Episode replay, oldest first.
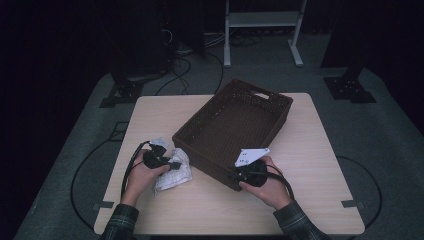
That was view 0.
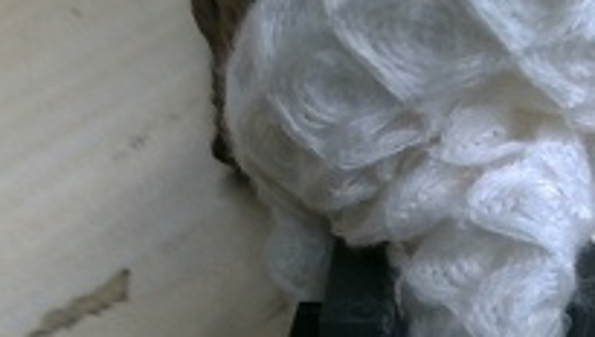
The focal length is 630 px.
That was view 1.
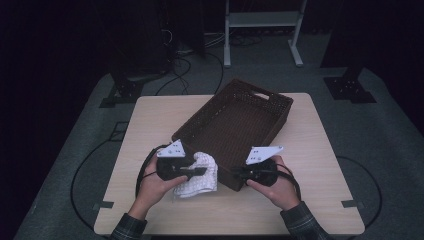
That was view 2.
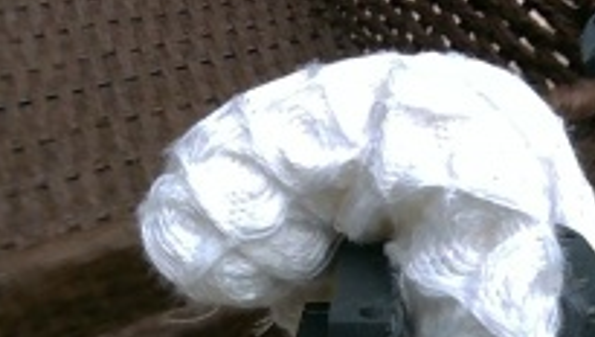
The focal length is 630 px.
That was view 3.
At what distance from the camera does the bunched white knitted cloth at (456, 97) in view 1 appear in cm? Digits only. 7
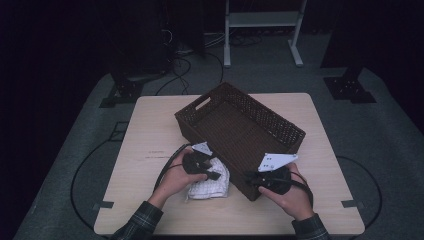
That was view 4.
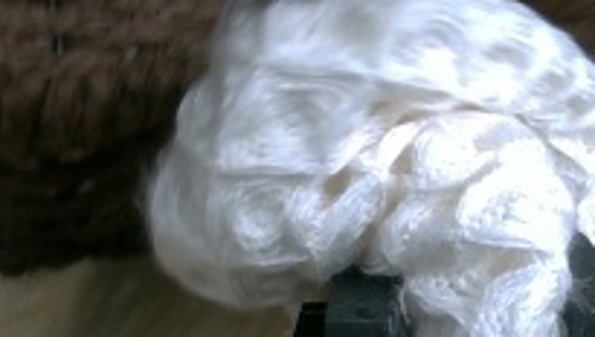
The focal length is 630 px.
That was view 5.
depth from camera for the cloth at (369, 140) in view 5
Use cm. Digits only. 8
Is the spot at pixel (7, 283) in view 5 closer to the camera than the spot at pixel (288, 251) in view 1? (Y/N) N
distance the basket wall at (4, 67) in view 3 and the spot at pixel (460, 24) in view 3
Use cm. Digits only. 22
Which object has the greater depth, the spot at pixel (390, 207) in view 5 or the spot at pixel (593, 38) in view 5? spot at pixel (593, 38) in view 5
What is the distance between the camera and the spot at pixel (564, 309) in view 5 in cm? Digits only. 7
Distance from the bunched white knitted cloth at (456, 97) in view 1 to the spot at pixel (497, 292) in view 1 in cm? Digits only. 2
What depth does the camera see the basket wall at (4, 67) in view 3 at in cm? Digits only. 33
